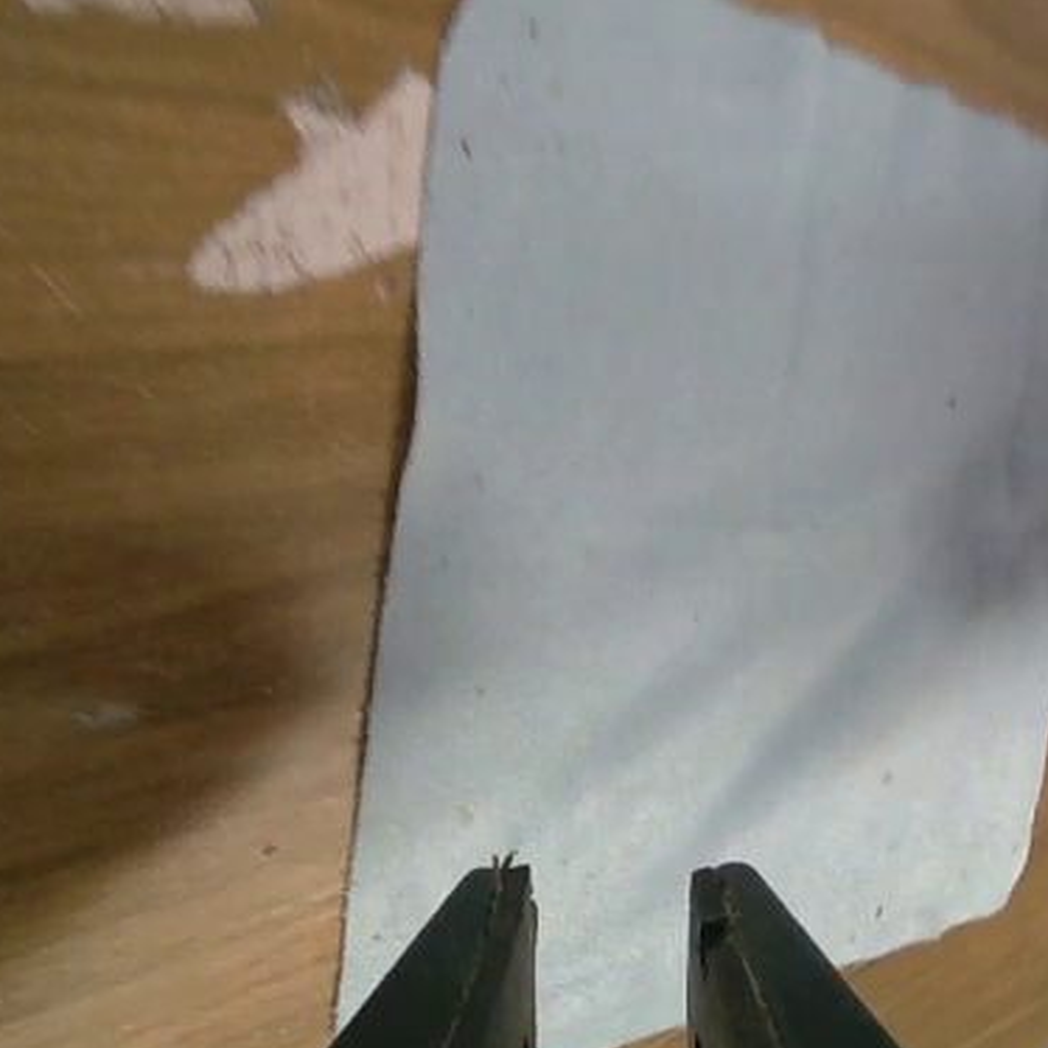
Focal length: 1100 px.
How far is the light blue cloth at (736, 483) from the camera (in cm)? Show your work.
True size ≈ 13.4 cm
Edges: (648, 1031), (809, 30)
Apparent size = √((809 − 648)² + (1031 − 30)²) = 1014 px
Depth = focal length × true size ÷ apparent size = 1100 × 13.4 ÷ 1014 = 14.5 cm
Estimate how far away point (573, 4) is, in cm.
11.6
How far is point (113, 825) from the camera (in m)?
0.101
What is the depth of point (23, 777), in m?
0.096
